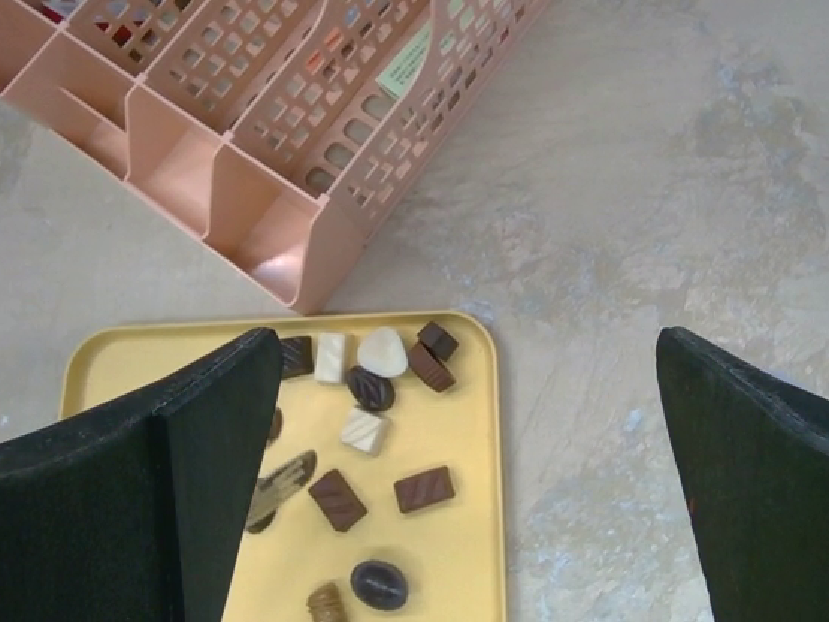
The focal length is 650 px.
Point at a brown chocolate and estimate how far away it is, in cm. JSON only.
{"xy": [427, 368], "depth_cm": 41.4}
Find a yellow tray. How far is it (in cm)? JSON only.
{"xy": [441, 543], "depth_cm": 40.6}
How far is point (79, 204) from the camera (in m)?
0.50
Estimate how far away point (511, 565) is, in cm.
40.0
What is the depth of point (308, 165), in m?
0.48
